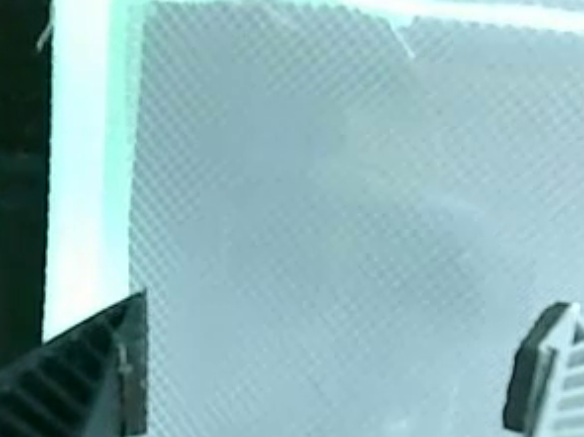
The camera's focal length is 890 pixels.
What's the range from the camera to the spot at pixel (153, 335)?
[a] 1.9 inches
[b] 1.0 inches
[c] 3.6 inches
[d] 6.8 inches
[d]

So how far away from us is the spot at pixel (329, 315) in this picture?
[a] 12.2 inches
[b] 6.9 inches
[b]

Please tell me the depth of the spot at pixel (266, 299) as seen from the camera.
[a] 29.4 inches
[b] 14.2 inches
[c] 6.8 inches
[c]

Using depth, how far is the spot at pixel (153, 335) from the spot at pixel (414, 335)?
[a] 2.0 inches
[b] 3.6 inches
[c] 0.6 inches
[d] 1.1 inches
[a]

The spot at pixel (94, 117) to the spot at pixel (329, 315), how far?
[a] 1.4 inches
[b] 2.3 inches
[b]

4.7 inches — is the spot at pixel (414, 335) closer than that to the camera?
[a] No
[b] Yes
[a]

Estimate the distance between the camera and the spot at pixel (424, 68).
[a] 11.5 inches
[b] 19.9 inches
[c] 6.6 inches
[c]

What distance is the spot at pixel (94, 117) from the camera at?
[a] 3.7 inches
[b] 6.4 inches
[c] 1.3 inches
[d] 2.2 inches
[b]

